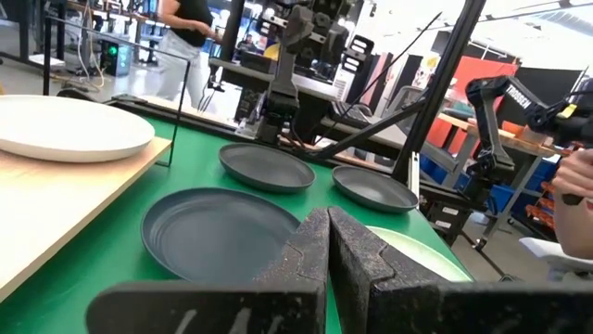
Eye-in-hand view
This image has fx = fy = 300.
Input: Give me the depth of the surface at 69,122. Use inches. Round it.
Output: Roughly 17in.
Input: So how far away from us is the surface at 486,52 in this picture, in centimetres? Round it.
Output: 413cm from the camera.
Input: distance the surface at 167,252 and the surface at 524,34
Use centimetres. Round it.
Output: 508cm
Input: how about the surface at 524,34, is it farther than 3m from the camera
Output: yes
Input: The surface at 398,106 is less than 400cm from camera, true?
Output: yes
